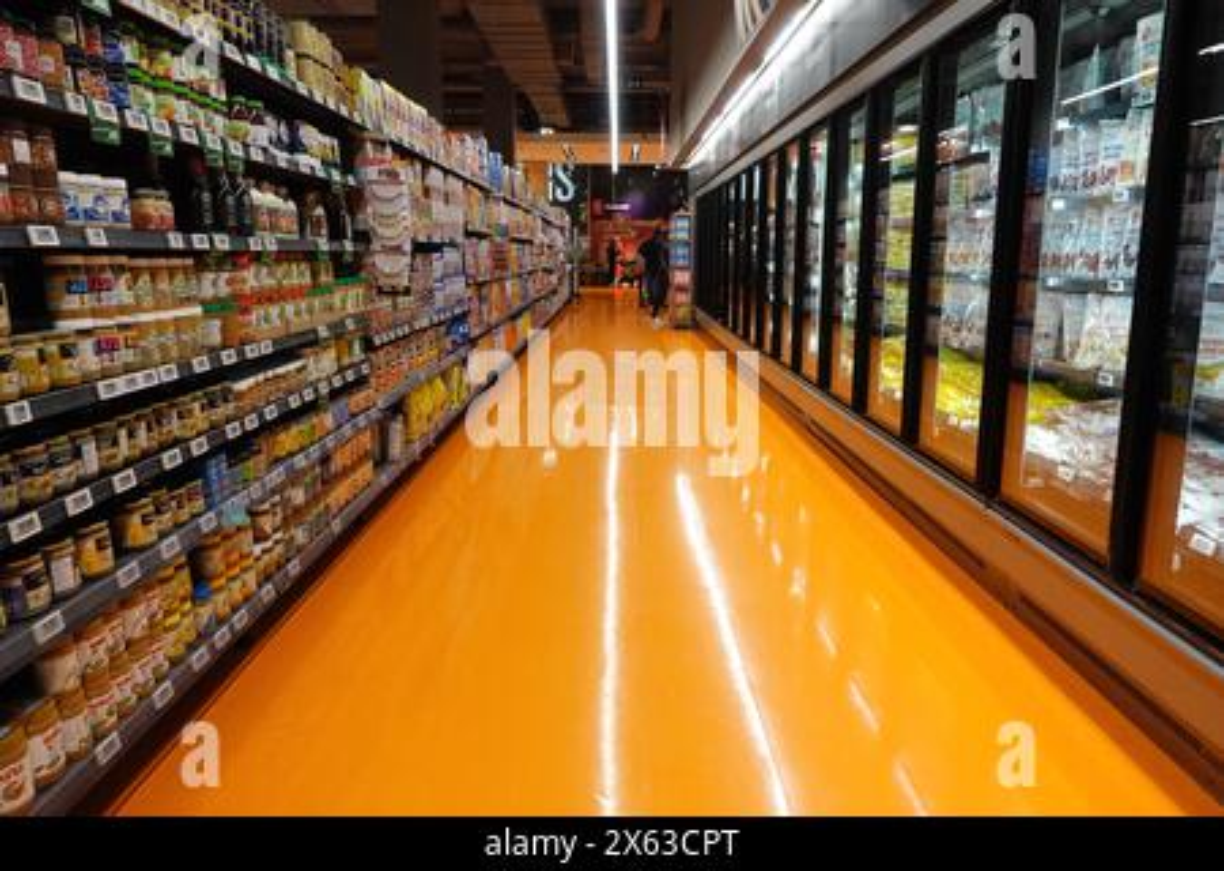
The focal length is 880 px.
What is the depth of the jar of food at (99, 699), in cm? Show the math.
Opposite edges: (97, 670), (108, 733)
Physical size ≈ 15.6 cm
Size in the image = √((108 - 97)² + (733 - 670)²) = 64 px
Depth = focal length · physical size / size in the image = 880 · 15.6 / 64 = 214.5 cm
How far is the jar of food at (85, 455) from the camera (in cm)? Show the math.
Opposite edges: (85, 431), (85, 480)
Physical size ≈ 12.0 cm
Size in the image = 480 - 431 = 49 px
Depth = focal length · physical size / size in the image = 880 · 12.0 / 49 = 215.5 cm
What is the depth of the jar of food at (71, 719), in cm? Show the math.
Opposite edges: (68, 689), (83, 757)
Physical size ≈ 16.0 cm
Size in the image = √((83 - 68)² + (757 - 689)²) = 70 px
Depth = focal length · physical size / size in the image = 880 · 16.0 / 70 = 201.1 cm
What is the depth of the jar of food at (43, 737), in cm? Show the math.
Opposite edges: (38, 700), (53, 781)
Physical size ≈ 18.1 cm
Size in the image = √((53 - 38)² + (781 - 700)²) = 82 px
Depth = focal length · physical size / size in the image = 880 · 18.1 / 82 = 194.2 cm
